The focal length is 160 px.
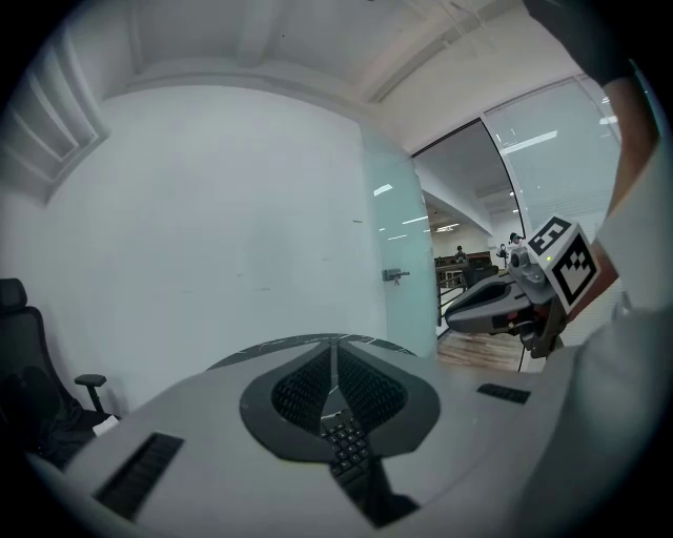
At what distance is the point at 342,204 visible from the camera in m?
1.067

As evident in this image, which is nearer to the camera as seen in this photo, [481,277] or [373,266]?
[373,266]

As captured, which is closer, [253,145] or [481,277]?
[253,145]

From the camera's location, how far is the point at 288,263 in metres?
0.851

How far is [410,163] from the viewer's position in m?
1.603

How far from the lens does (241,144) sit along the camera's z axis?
739 millimetres

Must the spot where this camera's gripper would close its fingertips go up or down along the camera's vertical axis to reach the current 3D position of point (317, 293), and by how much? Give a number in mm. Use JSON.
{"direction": "down", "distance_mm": 106}

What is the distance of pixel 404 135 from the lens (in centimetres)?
156.8

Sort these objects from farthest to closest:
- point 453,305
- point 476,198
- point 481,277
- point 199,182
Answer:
1. point 476,198
2. point 481,277
3. point 199,182
4. point 453,305

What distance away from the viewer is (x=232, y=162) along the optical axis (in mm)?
717

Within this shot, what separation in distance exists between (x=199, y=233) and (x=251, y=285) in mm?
371

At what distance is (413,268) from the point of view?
135.8cm

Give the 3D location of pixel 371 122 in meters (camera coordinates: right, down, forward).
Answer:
(0.401, -1.589, 1.366)

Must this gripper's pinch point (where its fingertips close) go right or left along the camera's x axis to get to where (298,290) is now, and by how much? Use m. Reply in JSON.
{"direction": "left", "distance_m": 0.213}

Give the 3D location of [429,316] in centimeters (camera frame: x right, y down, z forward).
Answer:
(92.1, 49.2, 138.0)

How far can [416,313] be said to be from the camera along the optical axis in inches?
50.17

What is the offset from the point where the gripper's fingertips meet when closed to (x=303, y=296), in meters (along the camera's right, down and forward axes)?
(-0.186, 0.117, 0.762)

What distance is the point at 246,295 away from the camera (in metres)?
0.725

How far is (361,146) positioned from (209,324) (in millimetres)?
1717

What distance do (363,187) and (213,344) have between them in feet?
4.635

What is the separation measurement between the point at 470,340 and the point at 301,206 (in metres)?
2.472

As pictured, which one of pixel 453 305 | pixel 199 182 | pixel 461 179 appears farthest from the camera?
pixel 461 179

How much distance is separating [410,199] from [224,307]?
178.7 centimetres

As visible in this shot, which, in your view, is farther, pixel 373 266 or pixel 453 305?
pixel 373 266

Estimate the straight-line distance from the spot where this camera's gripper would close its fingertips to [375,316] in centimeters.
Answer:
108.3

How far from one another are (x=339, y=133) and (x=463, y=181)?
368.4cm

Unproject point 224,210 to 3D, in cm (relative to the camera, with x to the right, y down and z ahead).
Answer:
(-57.0, -28.9, 69.8)
